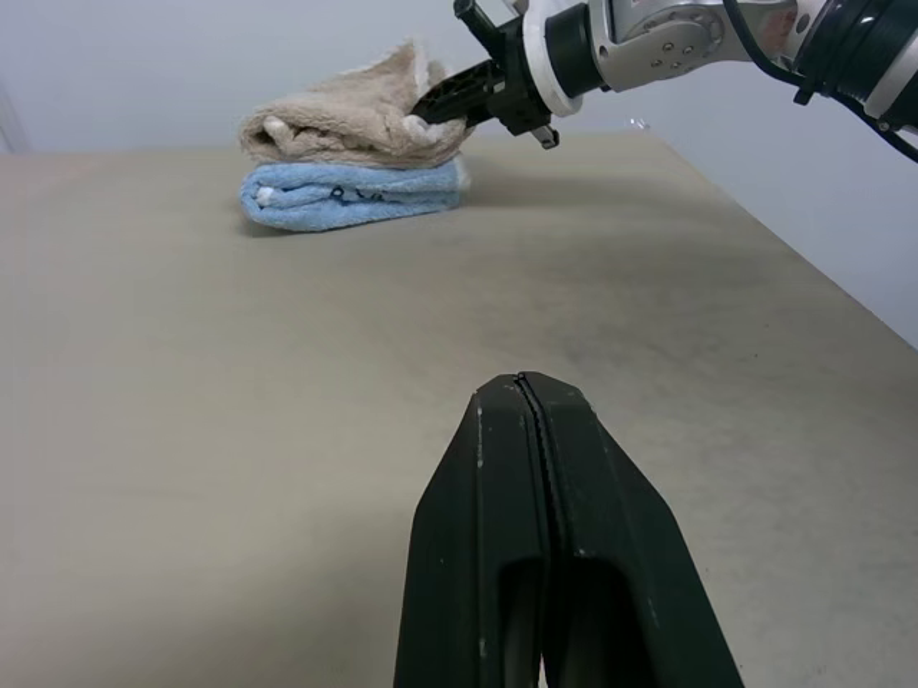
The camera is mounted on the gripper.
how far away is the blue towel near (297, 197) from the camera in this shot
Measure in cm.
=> 35.9 centimetres
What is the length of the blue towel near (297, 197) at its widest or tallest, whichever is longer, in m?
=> 0.140 metres
